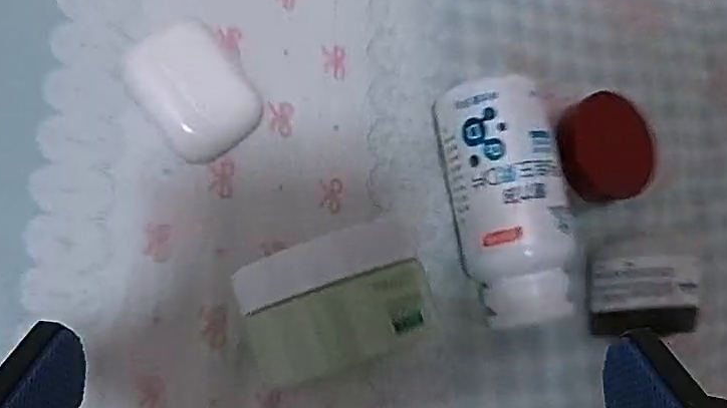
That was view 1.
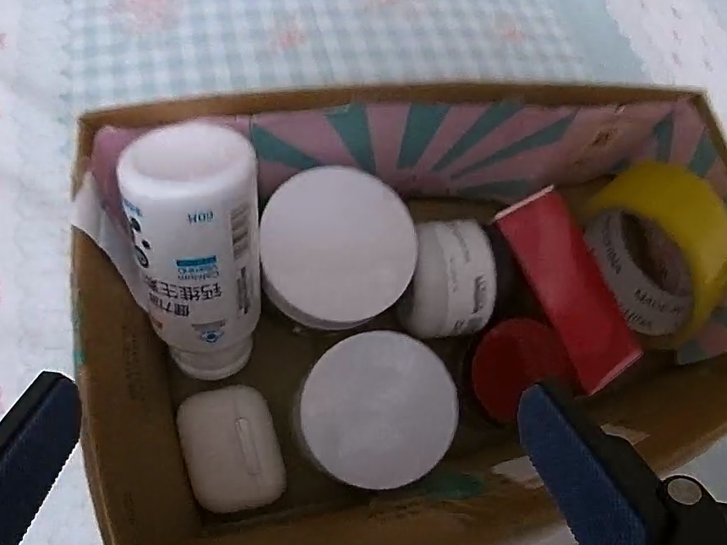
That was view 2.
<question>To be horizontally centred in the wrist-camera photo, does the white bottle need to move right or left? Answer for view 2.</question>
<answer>right</answer>
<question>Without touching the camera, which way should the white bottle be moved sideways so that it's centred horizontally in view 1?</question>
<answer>left</answer>
